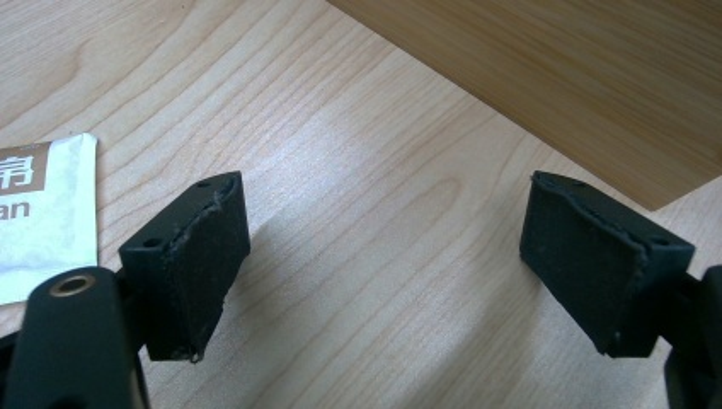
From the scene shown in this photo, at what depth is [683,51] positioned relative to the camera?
0.247ft

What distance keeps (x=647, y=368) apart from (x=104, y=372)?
11.2cm

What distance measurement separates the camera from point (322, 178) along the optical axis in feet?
0.360

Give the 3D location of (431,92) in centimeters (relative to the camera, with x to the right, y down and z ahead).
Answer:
(2.3, -3.7, 12.3)

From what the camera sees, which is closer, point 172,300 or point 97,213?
point 172,300

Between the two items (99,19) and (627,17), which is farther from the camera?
(99,19)

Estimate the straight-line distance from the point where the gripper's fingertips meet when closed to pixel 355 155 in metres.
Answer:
0.021

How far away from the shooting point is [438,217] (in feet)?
0.344

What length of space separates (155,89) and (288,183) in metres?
0.059

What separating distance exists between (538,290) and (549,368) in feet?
0.062

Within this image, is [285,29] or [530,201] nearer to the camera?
[530,201]

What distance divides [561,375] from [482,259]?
0.107ft

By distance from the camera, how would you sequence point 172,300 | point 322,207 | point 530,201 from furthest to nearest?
point 322,207
point 530,201
point 172,300

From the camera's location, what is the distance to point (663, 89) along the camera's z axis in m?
0.082

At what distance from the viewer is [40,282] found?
0.097m

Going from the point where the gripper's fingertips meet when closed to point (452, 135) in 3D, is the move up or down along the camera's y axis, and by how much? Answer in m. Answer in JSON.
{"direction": "up", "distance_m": 0.024}

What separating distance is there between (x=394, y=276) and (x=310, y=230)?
0.086 feet

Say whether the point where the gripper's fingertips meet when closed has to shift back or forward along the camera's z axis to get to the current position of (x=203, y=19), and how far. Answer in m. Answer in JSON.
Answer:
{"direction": "forward", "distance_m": 0.025}

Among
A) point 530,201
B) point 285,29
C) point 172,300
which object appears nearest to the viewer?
point 172,300

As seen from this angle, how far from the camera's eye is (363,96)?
0.401 ft

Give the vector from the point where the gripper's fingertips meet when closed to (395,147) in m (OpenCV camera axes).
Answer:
(0.001, -0.020, 0.003)

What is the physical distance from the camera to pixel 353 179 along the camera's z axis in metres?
0.110

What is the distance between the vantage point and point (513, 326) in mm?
93

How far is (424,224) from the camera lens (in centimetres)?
10.4

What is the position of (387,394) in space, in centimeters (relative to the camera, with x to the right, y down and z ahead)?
(0.6, 4.5, 8.7)

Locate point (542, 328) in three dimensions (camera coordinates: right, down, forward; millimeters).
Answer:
(46, 31, 93)

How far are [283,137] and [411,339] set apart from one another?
70mm
